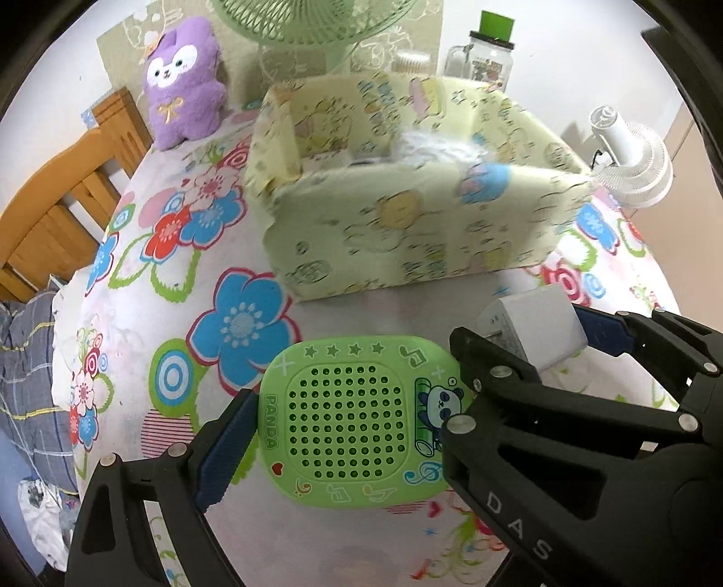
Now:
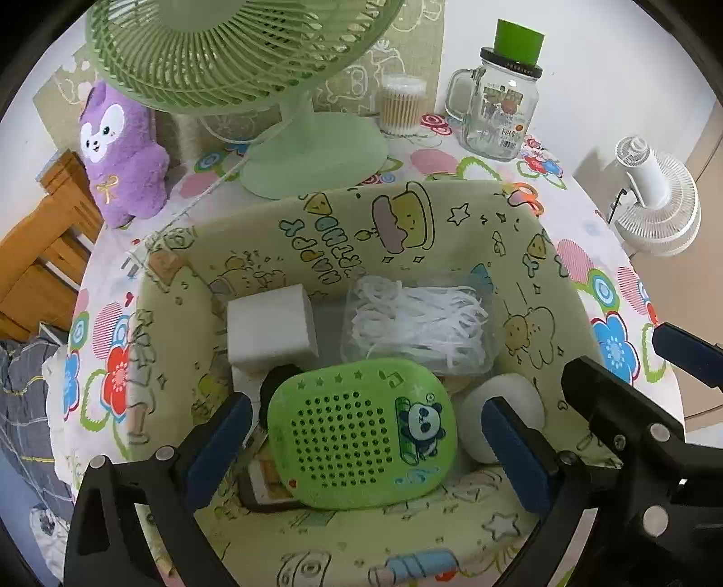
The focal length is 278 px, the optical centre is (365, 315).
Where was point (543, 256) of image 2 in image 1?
[510, 107]
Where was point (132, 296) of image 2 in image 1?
[188, 180]
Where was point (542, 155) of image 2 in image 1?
hidden
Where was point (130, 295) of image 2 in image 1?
[186, 179]
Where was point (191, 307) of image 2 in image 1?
[287, 126]
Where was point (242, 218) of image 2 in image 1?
[337, 77]
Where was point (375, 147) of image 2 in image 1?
hidden
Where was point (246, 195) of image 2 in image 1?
hidden
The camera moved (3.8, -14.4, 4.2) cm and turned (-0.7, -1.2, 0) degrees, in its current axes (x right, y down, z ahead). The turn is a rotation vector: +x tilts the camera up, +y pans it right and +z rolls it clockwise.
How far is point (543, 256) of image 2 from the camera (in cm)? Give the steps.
Same point in image 1: (510, 107)
Lens distortion: too large to triangulate
Depth by eye ≈ 10.9 cm
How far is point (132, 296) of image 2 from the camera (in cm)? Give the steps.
Same point in image 1: (188, 180)
Lens distortion: too large to triangulate
Depth by eye ≈ 21.3 cm
